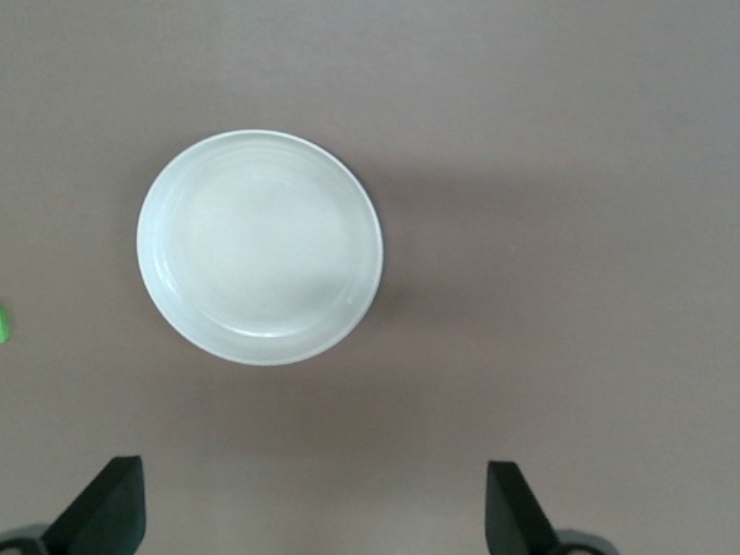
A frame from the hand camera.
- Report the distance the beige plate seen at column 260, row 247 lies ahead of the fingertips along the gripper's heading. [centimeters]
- 33.6 centimeters
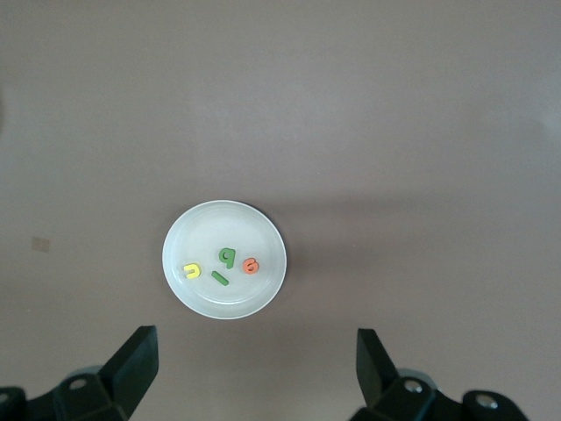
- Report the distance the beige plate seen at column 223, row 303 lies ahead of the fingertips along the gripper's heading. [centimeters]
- 39.4 centimeters
